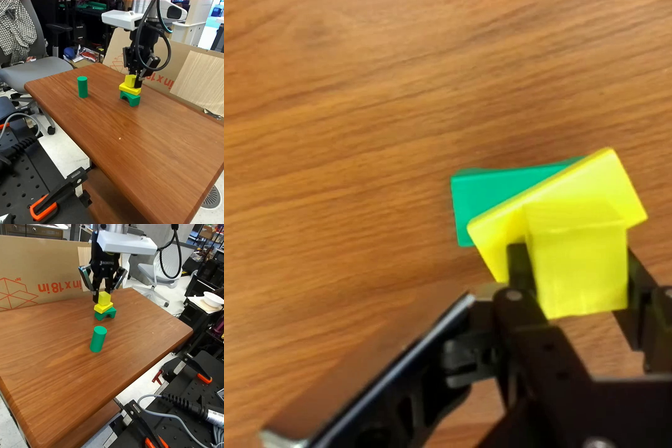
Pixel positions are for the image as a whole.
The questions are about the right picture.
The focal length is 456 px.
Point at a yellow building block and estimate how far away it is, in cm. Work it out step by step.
Position in the image: (579, 264)
Opposite edges: (573, 201), (582, 314)
Span in pixels = sqrt((582 - 573)^2 + (314 - 201)^2) = 113 px
Physical span: about 3.9 cm
Distance from the camera = focal length * physical span / span in pixels = 456 * 3.9 / 113 = 15.7 cm
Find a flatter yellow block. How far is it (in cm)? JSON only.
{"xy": [590, 183], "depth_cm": 16.2}
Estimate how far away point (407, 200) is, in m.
0.213
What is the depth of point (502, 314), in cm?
11.8
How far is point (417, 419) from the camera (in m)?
0.100
